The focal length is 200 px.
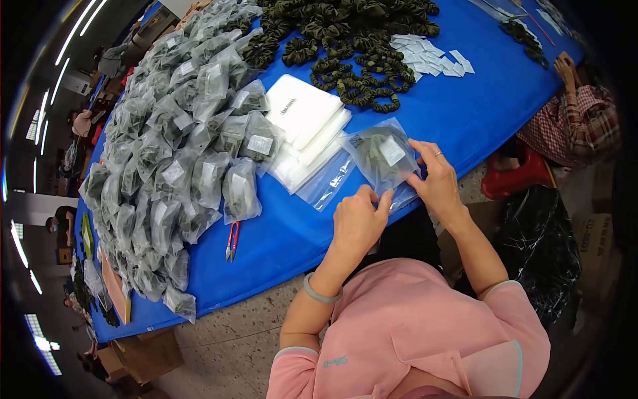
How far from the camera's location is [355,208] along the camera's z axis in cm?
29.2

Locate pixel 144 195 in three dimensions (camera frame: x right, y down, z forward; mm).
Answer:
(-421, -16, 362)

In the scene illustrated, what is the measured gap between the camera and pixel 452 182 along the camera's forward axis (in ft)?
0.88

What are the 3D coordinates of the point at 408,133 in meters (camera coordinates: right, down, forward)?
(0.178, -0.135, 0.354)

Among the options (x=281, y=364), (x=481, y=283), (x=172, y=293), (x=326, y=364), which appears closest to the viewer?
(x=326, y=364)

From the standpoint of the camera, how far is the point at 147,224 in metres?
0.36

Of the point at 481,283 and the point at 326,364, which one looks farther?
the point at 481,283

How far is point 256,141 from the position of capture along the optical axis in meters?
0.39

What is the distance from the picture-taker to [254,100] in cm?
39.8

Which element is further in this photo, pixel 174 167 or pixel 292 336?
pixel 174 167

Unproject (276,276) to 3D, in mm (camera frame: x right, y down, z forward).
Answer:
(-84, 154, 398)

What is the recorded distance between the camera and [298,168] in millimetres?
390

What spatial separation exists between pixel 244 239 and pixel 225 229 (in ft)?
0.17

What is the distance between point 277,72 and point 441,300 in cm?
58.0

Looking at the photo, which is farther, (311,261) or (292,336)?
(311,261)

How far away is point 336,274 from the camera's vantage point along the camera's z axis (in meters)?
0.29

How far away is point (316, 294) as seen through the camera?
303 mm

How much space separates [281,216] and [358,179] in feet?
0.54

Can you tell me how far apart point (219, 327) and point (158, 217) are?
1432 mm

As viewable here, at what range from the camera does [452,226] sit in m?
0.27

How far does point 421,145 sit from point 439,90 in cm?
20.4

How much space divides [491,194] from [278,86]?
120.3 cm

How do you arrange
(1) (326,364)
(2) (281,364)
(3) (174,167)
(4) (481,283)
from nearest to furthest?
(1) (326,364) → (2) (281,364) → (4) (481,283) → (3) (174,167)
